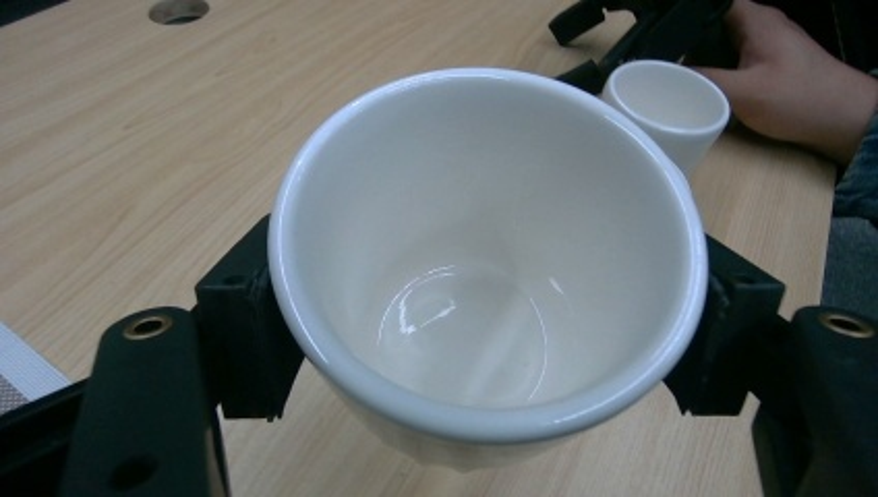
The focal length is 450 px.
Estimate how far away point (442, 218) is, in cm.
11.9
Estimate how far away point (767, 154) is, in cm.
31.8
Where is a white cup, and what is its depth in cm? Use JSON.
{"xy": [487, 257], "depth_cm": 12.7}
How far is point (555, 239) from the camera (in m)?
0.11
